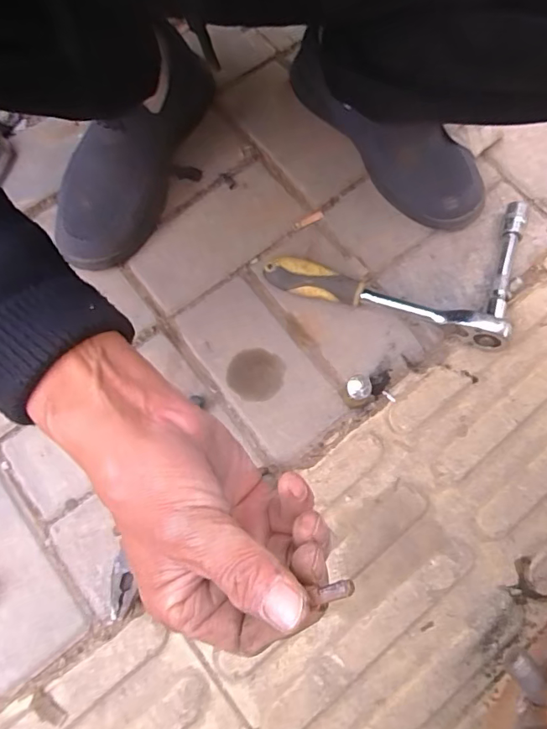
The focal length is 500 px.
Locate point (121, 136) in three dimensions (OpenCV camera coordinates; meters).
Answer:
(-0.148, -0.231, 0.515)

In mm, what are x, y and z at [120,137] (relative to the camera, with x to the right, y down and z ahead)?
(-149, -230, 516)

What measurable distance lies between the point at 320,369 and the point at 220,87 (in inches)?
14.60

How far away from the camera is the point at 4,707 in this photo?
0.462 meters

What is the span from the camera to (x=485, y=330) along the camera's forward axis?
1.492 ft

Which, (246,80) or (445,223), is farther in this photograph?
(246,80)

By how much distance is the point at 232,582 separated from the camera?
0.208 m

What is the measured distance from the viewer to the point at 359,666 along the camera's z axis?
43.3 centimetres

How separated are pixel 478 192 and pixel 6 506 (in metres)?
0.562

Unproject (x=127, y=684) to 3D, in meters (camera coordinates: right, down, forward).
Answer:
(-0.120, 0.272, 0.454)

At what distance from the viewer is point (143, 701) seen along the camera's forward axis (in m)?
0.449

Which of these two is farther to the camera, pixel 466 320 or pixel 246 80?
pixel 246 80

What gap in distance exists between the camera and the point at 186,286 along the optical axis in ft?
1.800

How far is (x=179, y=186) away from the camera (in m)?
0.583

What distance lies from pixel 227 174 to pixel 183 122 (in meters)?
0.070

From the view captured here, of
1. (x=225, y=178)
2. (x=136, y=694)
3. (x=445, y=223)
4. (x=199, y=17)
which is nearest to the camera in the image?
(x=199, y=17)

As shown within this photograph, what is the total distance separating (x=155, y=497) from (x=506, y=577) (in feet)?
1.218

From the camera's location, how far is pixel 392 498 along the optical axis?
1.538 feet

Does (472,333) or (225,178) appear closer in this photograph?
(472,333)

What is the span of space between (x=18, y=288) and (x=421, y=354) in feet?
1.211

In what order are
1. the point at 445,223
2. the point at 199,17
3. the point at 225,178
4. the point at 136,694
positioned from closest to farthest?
the point at 199,17, the point at 136,694, the point at 445,223, the point at 225,178

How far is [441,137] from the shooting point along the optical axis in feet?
1.660

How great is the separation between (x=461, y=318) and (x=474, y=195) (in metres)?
0.143
